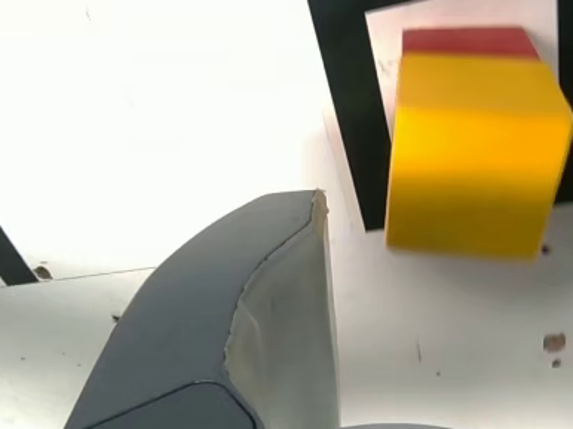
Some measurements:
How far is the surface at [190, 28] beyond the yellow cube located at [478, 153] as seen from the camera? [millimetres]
83
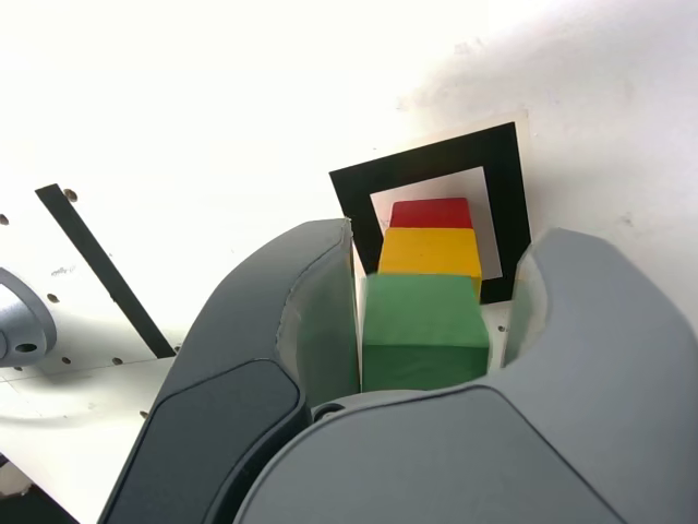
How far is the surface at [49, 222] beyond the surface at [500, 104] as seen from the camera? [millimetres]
82
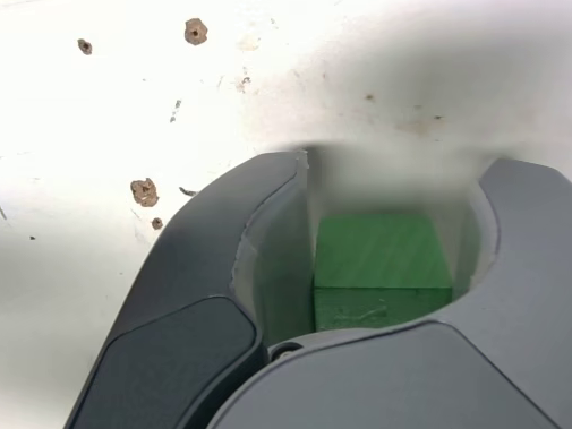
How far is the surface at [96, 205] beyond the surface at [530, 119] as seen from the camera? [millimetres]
36
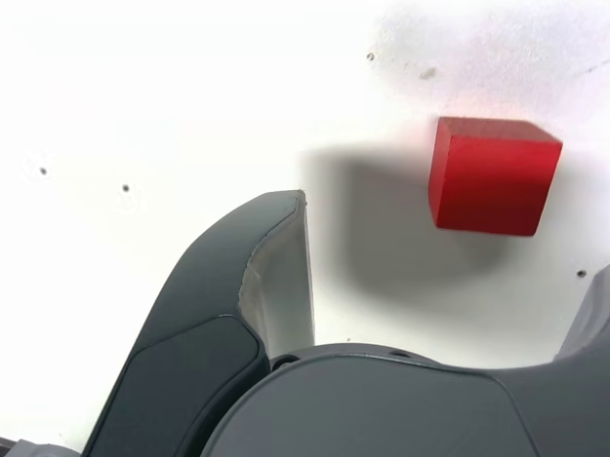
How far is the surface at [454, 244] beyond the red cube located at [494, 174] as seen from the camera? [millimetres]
60
